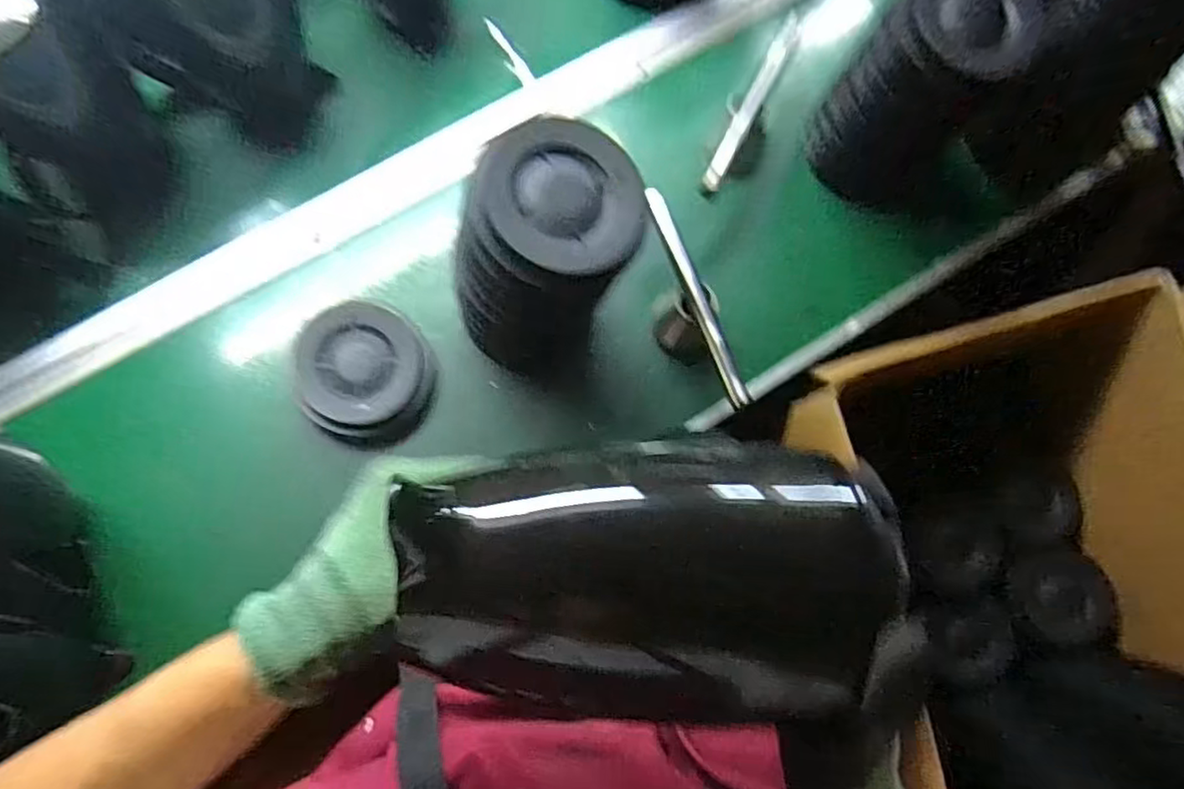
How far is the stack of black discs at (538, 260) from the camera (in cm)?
52.4
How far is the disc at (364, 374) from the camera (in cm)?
60.2
